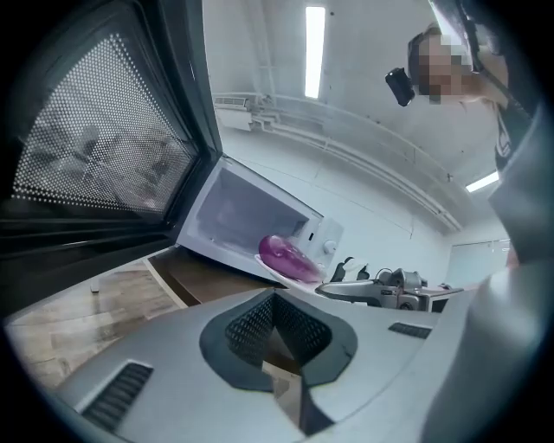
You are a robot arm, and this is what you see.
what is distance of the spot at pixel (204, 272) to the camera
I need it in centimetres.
I'd estimate 24.1cm.
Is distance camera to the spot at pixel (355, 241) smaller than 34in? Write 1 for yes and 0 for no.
0
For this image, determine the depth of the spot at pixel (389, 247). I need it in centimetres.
Maybe 205.5cm.
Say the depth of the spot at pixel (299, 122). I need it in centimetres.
Approximately 226.4cm.
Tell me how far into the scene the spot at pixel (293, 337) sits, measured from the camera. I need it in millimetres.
Depth: 71mm.
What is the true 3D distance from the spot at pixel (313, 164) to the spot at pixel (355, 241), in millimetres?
~1708mm
